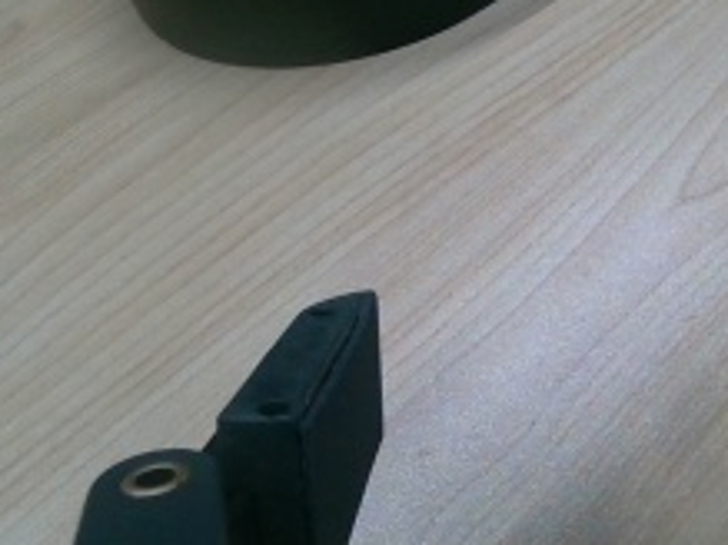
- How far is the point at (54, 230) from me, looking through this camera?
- around 20.4 centimetres
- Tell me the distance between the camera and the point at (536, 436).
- around 13.5 centimetres
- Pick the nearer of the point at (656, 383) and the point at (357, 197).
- the point at (656, 383)
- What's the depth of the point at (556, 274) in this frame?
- around 15.6 centimetres
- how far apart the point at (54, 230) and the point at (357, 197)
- around 8.0 centimetres
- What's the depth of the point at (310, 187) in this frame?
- around 19.1 centimetres
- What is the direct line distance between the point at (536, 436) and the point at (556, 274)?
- around 3.9 centimetres
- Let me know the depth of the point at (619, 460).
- around 12.7 centimetres
